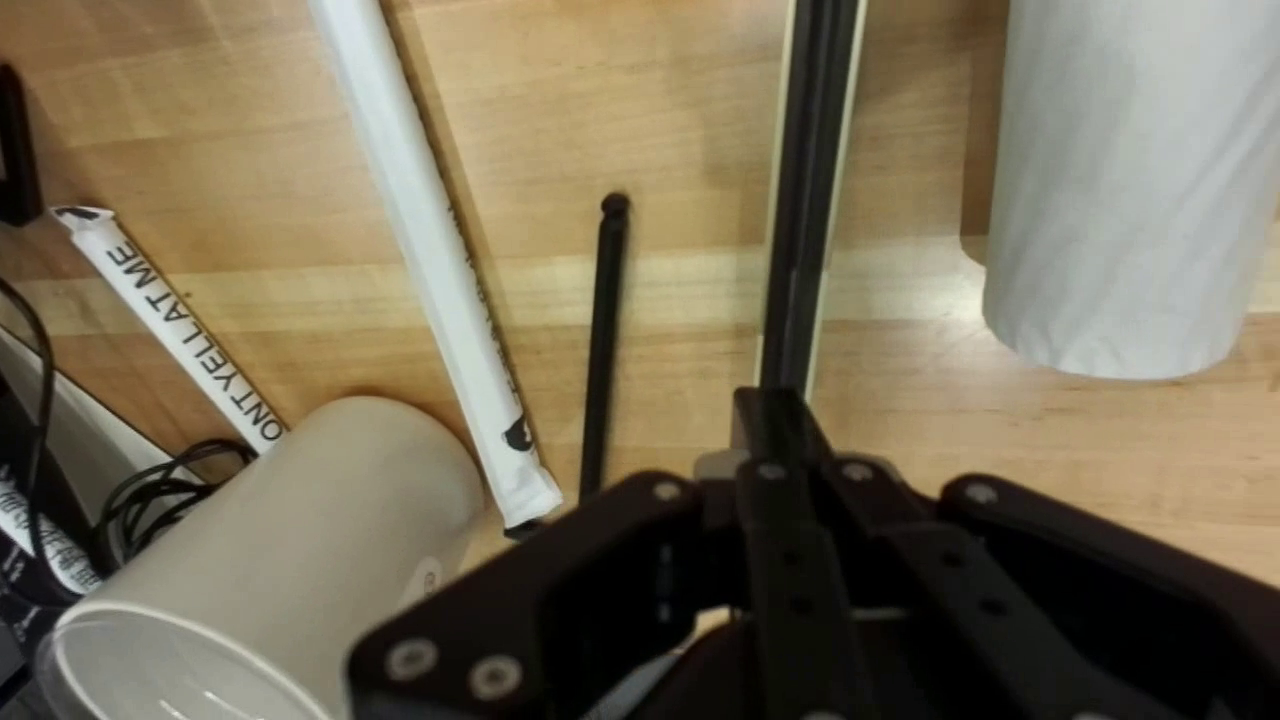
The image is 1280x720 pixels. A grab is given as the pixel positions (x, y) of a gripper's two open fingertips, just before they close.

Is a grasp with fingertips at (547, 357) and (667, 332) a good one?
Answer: Yes

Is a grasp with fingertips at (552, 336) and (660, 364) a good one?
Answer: Yes

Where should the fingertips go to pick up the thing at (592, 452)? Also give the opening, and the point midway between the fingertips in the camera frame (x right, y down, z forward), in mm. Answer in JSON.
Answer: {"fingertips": [[566, 344], [646, 362]], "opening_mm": 30, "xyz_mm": [-13, -3, 264]}

